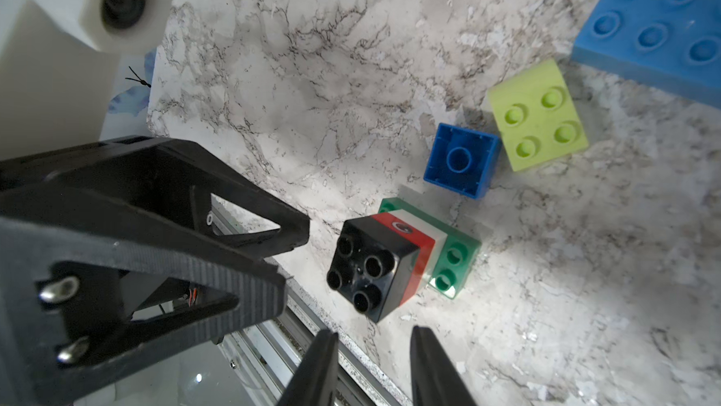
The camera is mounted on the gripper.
Printed on a clear overhead transparency and flipped over, which side of the dark blue square brick @ (466, 150) would the long blue brick @ (669, 27) show up on, left or right? left
Reading the objects left to right like words in a sentence, does the long blue brick @ (669, 27) come before or after the lime brick @ (536, 117)? after
Suppose two grippers wait at opposite side edges of the image. Which one, right or left, has the shorter reach to the lime brick @ (536, 117)? right
Suppose the dark blue square brick @ (466, 150) were carried across to the other side of the gripper. Would the gripper then be to the right of it, as the camera sees it? yes
